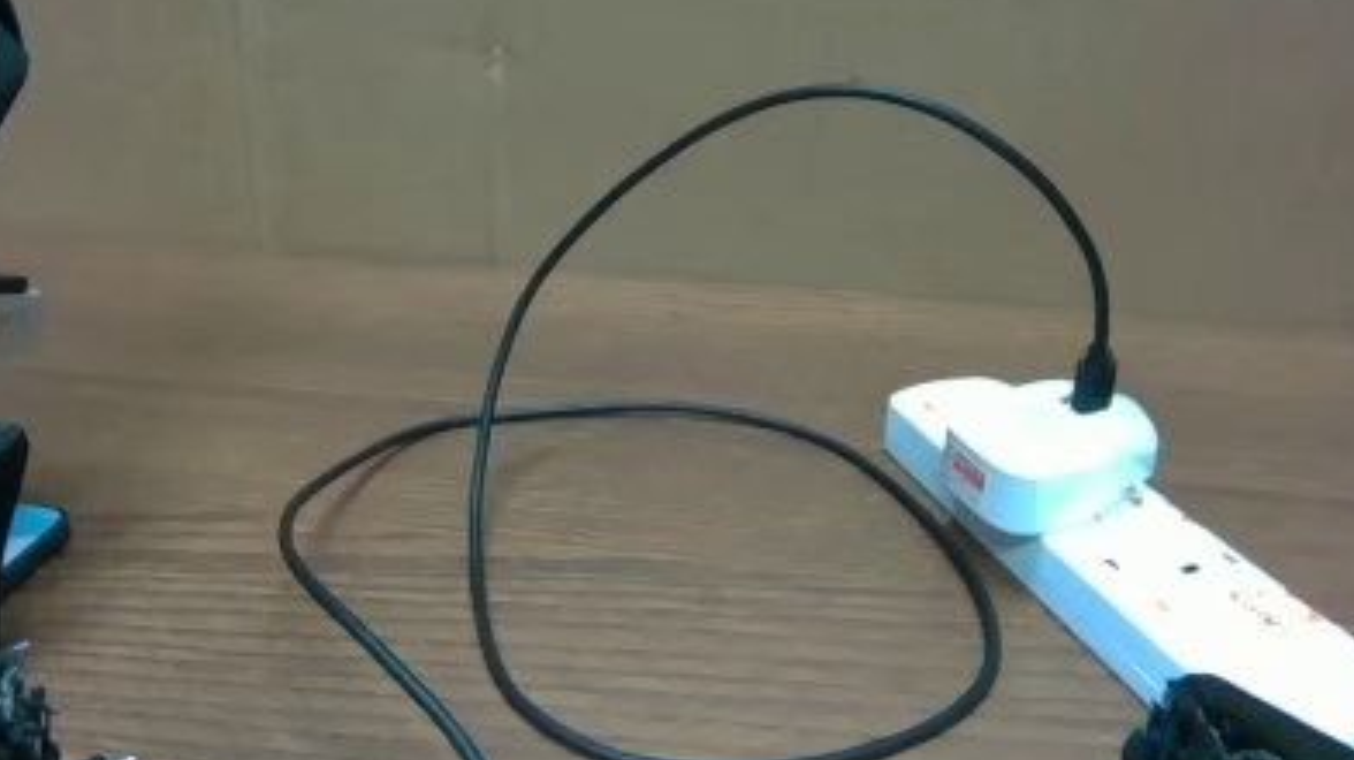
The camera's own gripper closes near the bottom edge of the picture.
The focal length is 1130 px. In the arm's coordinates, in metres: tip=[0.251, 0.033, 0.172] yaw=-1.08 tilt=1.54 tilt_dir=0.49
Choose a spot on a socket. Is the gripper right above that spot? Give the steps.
Socket: at (1176, 578)
Spot straight below the gripper: below the image
Offset right in the image ≈ 0.181 m
Offset up in the image ≈ 0.215 m
Image right, in the arm's axes = (cos(yaw), sin(yaw)) = (cos(-1.08), sin(-1.08)) = (0.471, -0.882)
Image up, in the arm's axes = (-sin(yaw), cos(yaw)) = (0.882, 0.471)
Move = offset right * image right + offset up * image up = 0.181 * (0.471, -0.882) + 0.215 * (0.882, 0.471) = (0.275, -0.058) m
New position = tip + move = (0.251, 0.033) + (0.275, -0.058) = (0.526, -0.025) m
Length of the move = sqrt(0.275^2 + (-0.058)^2) = 0.281 m
Lined up (within 0.02 m)? 0.281 >= 0.02, so no
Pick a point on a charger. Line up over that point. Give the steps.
Charger: at (1048, 457)
Spot straight below the gripper: below the image
Offset right in the image ≈ 0.146 m
Offset up in the image ≈ 0.247 m
Image right, in the arm's axes = (cos(yaw), sin(yaw)) = (cos(-1.08), sin(-1.08)) = (0.471, -0.882)
Image up, in the arm's axes = (-sin(yaw), cos(yaw)) = (0.882, 0.471)
Move = offset right * image right + offset up * image up = 0.146 * (0.471, -0.882) + 0.247 * (0.882, 0.471) = (0.287, -0.012) m
New position = tip + move = (0.251, 0.033) + (0.287, -0.012) = (0.538, 0.021) m
Length of the move = sqrt(0.287^2 + (-0.012)^2) = 0.287 m
Lined up to begin with (within 0.02 m)? 0.287 >= 0.02, so no
